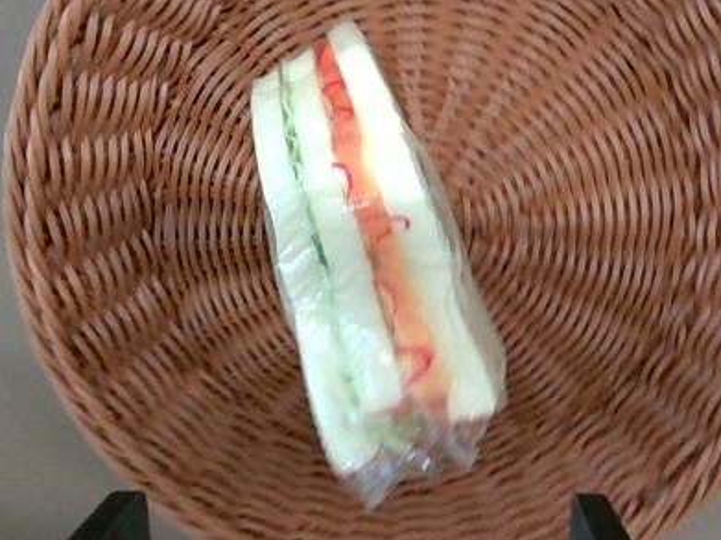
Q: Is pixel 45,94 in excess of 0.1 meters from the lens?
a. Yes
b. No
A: a
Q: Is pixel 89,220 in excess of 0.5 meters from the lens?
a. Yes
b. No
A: b
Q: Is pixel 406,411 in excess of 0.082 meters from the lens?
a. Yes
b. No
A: a
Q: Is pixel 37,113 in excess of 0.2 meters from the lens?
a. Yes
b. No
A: a
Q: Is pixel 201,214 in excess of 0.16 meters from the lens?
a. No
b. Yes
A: b
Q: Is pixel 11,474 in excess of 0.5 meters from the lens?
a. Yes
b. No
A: b
